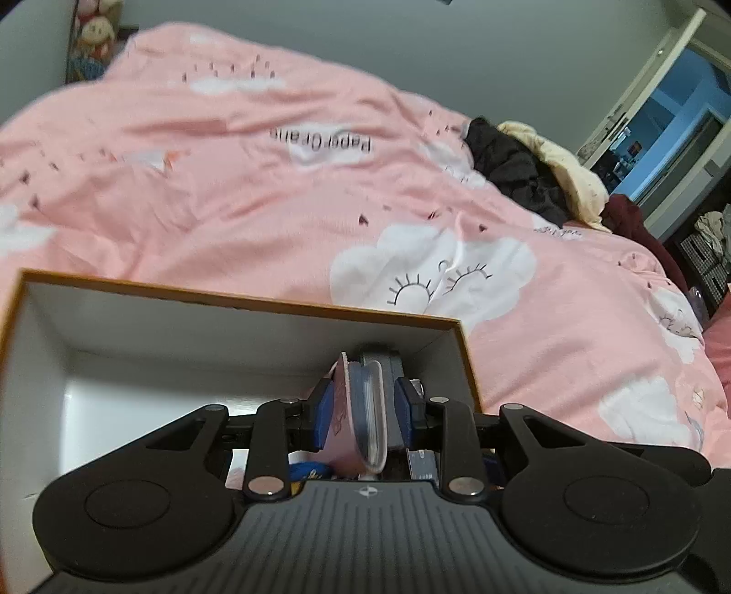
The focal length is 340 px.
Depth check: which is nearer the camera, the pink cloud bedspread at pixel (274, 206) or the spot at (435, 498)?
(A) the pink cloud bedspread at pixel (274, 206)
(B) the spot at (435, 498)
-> B
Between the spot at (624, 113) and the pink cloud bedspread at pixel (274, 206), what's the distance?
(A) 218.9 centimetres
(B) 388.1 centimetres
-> A
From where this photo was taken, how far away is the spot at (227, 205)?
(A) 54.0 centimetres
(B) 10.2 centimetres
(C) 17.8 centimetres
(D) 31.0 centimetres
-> D
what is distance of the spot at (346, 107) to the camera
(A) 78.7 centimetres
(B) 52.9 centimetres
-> B
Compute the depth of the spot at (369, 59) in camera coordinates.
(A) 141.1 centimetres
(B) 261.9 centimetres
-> A
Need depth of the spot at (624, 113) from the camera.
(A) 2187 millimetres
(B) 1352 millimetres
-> B
